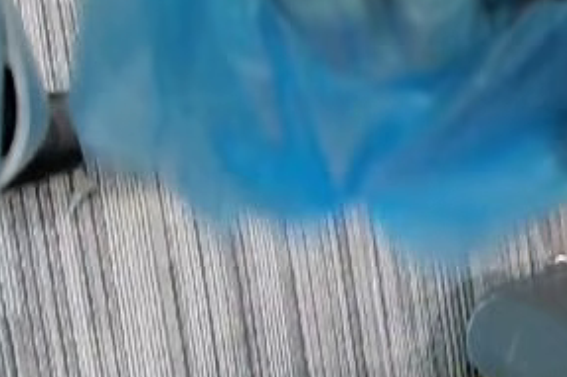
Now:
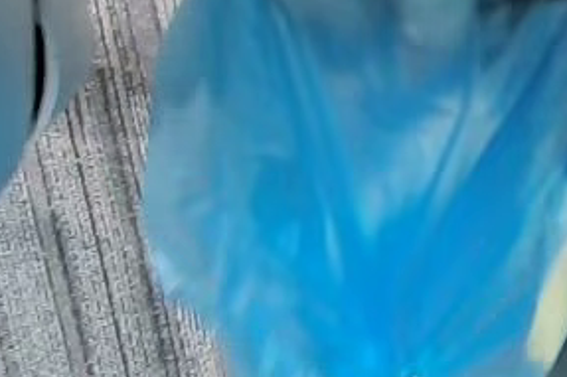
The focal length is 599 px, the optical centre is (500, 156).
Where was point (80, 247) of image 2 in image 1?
[183, 291]
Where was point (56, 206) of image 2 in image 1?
[166, 254]
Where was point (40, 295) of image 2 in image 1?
[148, 332]
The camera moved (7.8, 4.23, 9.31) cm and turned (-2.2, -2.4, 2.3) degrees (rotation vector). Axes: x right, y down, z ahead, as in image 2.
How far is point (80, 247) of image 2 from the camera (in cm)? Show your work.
In image 1: (183, 291)
Lens distortion: small
Corrected for the turn = (183, 291) rotated by (2.2, 2.4, -2.3) degrees = (222, 276)
Disparity in x = 222 - 80 = 142 px
Pixels from centre = 222 - 500 = -278 px
Depth = (focal length * move right - pixels from centre * move ahead) / disparity = (599 * 7.8 - (-278) * 9.31) / 142 = (4672.2 - (-2588.18)) / 142 = 7260.38 / 142 = 51.1 cm
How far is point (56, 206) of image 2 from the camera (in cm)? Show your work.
In image 1: (166, 254)
Lens distortion: small
Corrected for the turn = (166, 254) rotated by (2.2, 2.4, -2.3) degrees = (204, 241)
Disparity in x = 204 - 56 = 148 px
Pixels from centre = 204 - 500 = -296 px
Depth = (focal length * move right - pixels from centre * move ahead) / disparity = (599 * 7.8 - (-296) * 9.31) / 148 = (4672.2 - (-2755.76)) / 148 = 7427.96 / 148 = 50.2 cm
